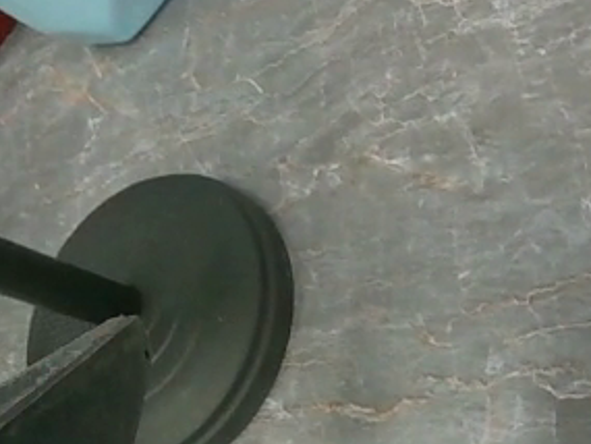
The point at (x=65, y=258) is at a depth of 32 centimetres.
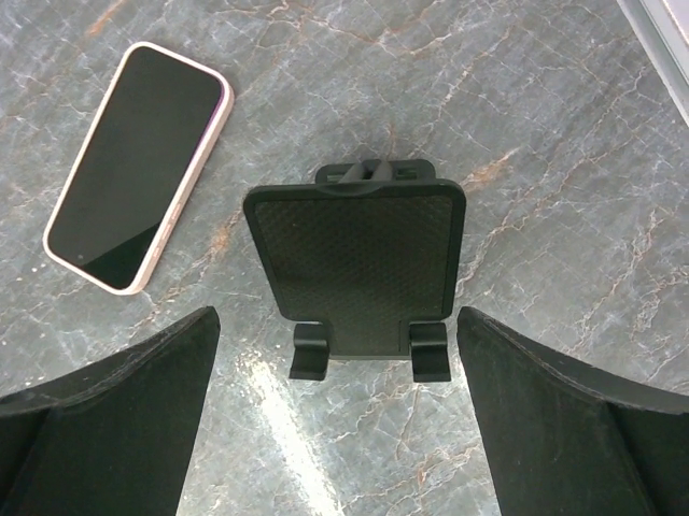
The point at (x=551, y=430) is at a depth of 8 centimetres.
